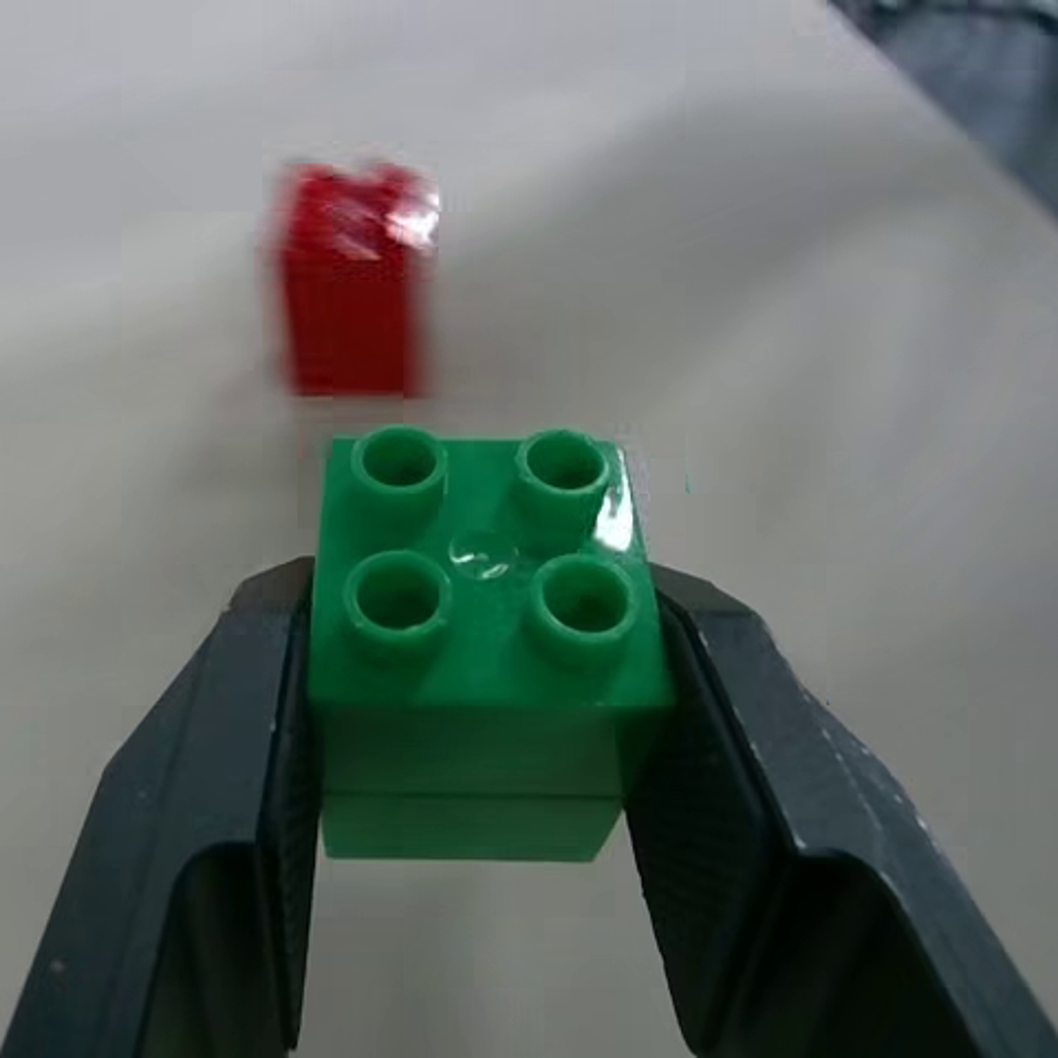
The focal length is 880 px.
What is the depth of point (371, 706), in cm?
7.5
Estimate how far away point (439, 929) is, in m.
0.09
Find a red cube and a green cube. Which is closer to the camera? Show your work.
Red cube: at (351, 276), depth ~ 17.9 cm
Green cube: at (474, 640), depth ~ 7.8 cm
Depths: 7.8 < 17.9
Answer: green cube
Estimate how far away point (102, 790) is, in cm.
6.5
